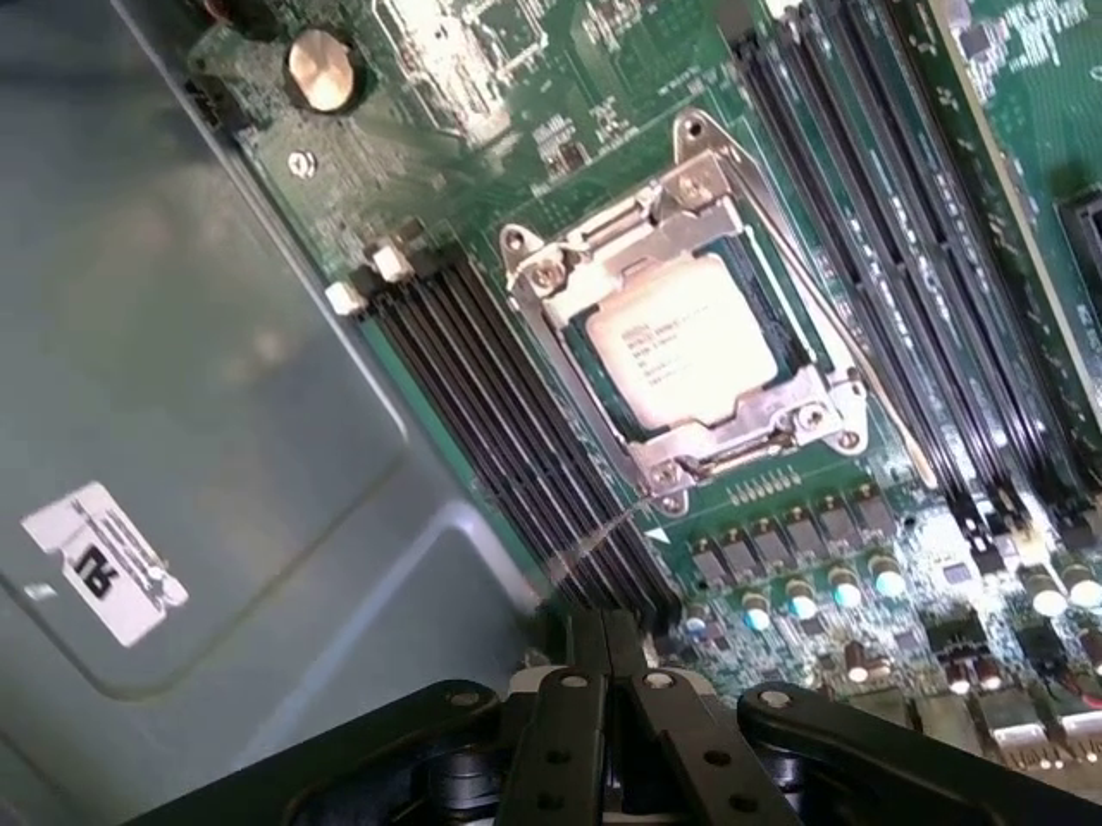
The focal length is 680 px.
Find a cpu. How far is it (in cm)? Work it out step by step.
Position in the image: (687, 353)
Edges: (640, 273), (722, 416)
Size in the image = √((722 − 640)² + (416 − 273)²) = 165 px
Physical size ≈ 4.6 cm
Distance = focal length × physical size / size in the image = 680 × 4.6 / 165 = 19.0 cm
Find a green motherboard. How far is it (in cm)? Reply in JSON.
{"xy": [517, 105], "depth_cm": 18.0}
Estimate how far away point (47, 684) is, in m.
0.12
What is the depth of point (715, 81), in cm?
16.5
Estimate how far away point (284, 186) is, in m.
0.21
